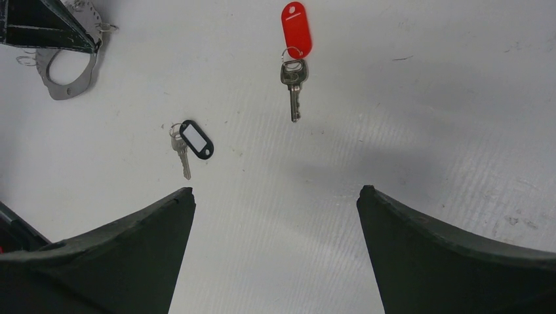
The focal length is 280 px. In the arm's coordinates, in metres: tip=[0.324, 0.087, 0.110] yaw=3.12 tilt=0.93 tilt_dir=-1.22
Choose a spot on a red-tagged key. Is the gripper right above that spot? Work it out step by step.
Red-tagged key: at (294, 16)
Going straight down, the gripper lands at: (327, 177)
Gap right in the image ≈ -0.028 m
Gap up in the image ≈ 0.135 m
Image right, in the arm's axes = (cos(yaw), sin(yaw)) = (cos(3.12), sin(3.12)) = (-1.000, 0.022)
Image up, in the arm's axes = (-sin(yaw), cos(yaw)) = (-0.022, -1.000)
Move = gap right × image right + gap up × image up = -0.028 × (-1.000, 0.022) + 0.135 × (-0.022, -1.000) = (0.025, -0.136) m
Target = tip + move = (0.324, 0.087) + (0.025, -0.136) = (0.349, -0.049) m
Distance to move = √(0.025² + (-0.136)²) = 0.138 m
Lined up (within 0.02 m)? 0.138 ≥ 0.02, so no
